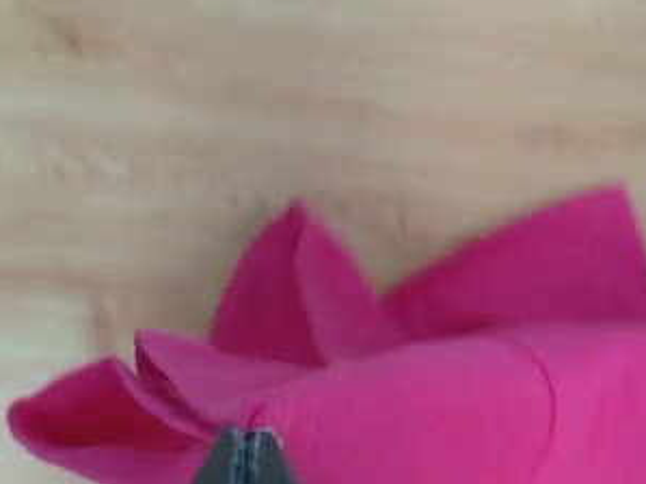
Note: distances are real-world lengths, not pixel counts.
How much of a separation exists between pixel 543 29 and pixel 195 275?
0.307 metres

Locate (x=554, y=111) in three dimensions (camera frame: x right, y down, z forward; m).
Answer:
(0.159, -0.089, 0.613)

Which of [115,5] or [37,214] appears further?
[115,5]

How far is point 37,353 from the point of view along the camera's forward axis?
477 millimetres

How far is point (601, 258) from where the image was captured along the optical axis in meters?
0.583

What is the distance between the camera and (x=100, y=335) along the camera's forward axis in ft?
1.606

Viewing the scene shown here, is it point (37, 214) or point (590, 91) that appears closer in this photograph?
point (37, 214)

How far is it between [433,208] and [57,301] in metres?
0.250

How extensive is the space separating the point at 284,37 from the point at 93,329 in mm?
226

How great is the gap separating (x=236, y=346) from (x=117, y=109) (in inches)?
6.51

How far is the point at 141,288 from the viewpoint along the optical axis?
0.502m

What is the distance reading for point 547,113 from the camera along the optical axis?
61.1 cm

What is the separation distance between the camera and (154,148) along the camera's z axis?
0.523 meters

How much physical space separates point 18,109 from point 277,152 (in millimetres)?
161

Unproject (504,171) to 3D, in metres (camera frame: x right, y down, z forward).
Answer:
(0.121, -0.046, 0.592)

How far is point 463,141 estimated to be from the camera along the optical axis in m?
0.587

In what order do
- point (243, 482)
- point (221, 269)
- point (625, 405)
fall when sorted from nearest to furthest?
point (243, 482) < point (625, 405) < point (221, 269)

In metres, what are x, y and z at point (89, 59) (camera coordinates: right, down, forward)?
(-0.144, -0.112, 0.523)

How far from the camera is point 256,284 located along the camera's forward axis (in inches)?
19.78

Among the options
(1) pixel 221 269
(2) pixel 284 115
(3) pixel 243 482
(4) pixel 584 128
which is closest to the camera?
(3) pixel 243 482

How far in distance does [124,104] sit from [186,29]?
0.065m

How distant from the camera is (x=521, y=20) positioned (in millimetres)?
620

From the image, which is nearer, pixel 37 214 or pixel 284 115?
pixel 37 214
